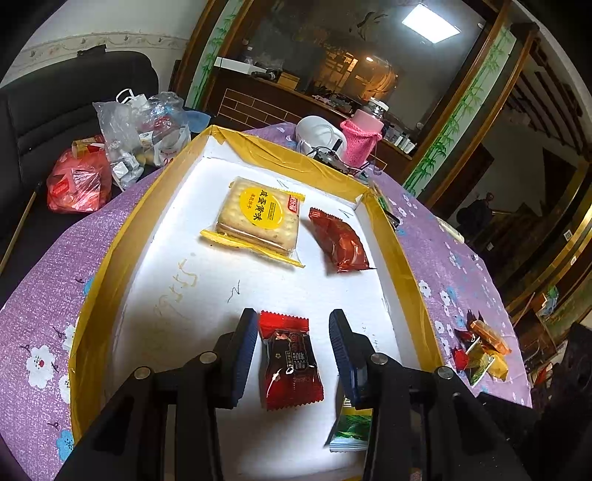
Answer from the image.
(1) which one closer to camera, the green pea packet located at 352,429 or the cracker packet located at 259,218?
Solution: the green pea packet
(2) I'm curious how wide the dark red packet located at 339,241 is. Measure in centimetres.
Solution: about 3.6cm
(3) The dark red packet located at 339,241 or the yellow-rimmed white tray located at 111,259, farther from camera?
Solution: the dark red packet
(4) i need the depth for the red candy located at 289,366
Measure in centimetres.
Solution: about 12.0cm
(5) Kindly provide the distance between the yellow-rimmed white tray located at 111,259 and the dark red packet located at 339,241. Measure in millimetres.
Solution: about 178mm
